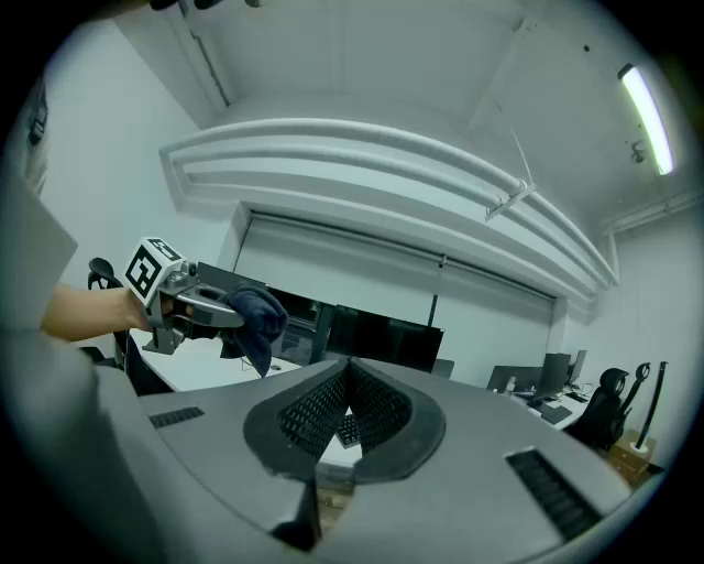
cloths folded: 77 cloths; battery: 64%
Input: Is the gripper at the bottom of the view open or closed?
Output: The gripper appears to be open, with a gap between its two jaws.
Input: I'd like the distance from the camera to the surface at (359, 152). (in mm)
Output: 832mm
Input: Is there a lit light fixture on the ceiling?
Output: Yes, there is.
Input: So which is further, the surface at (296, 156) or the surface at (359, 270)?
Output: The surface at (359, 270)
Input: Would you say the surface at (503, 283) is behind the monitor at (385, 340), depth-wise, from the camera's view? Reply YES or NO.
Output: YES
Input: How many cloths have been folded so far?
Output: So far, 77 cloths have been folded.
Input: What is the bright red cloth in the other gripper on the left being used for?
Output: The cloth held on the left is dark blue, not bright red, and it is just being held up.
